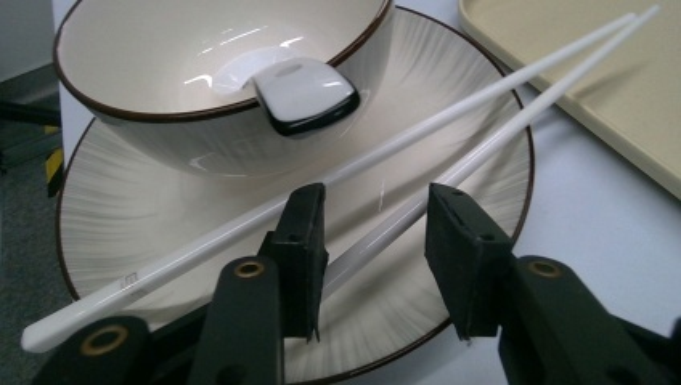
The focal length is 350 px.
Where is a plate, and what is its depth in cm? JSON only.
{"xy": [138, 207], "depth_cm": 15.0}
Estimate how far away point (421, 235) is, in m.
0.134
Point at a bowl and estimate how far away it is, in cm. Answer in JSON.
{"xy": [159, 60], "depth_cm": 14.3}
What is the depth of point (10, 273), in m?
0.881
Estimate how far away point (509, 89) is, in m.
0.138
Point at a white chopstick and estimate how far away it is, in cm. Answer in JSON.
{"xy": [395, 222], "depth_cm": 13.1}
